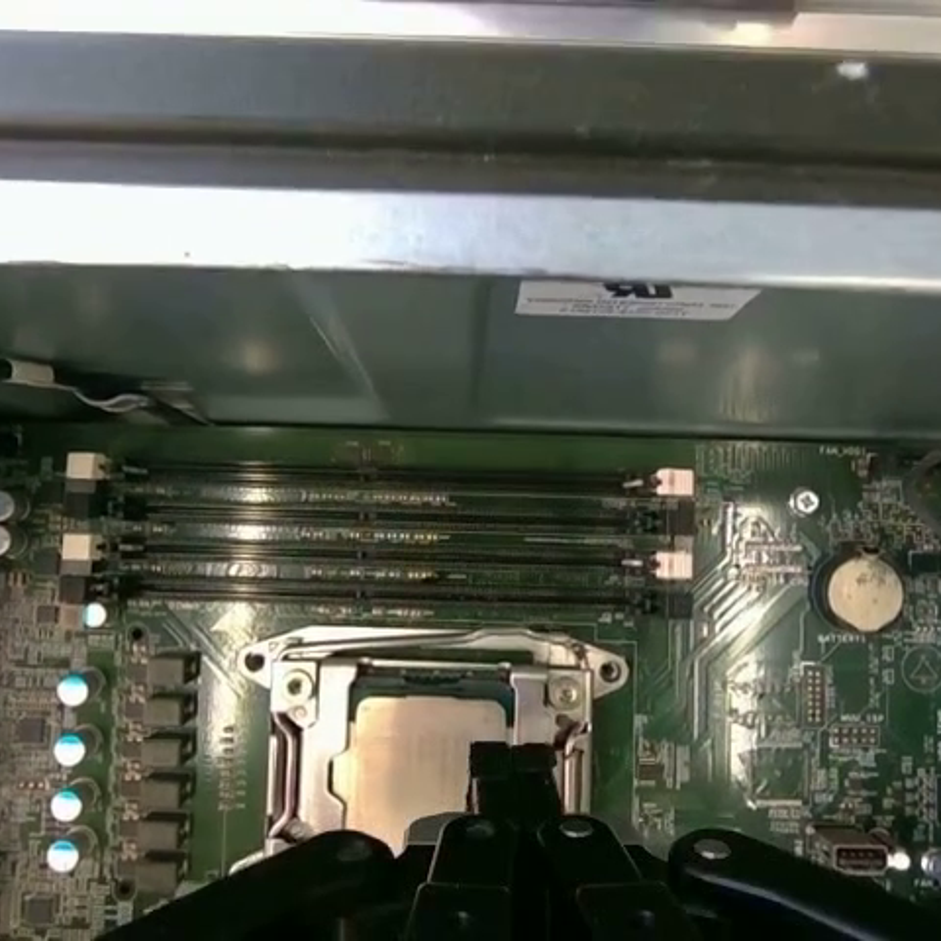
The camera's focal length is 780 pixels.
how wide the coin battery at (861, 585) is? 0.023m.
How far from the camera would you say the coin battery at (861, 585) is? 0.202m.
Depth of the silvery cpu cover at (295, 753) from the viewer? 0.199m.
